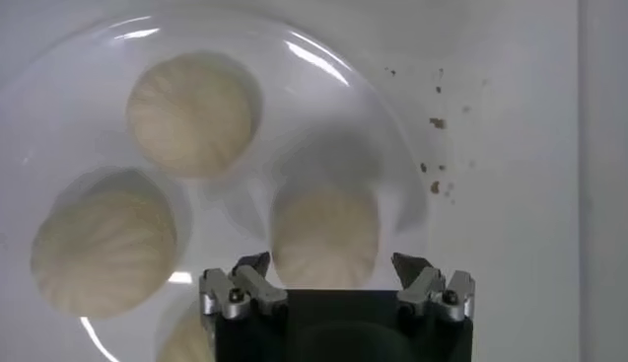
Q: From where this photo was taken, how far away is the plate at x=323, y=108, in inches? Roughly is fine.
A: 10
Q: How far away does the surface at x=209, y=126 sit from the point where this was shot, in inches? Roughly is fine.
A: 9
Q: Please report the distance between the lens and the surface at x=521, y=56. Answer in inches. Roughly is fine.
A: 11
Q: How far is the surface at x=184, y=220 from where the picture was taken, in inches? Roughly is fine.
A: 9
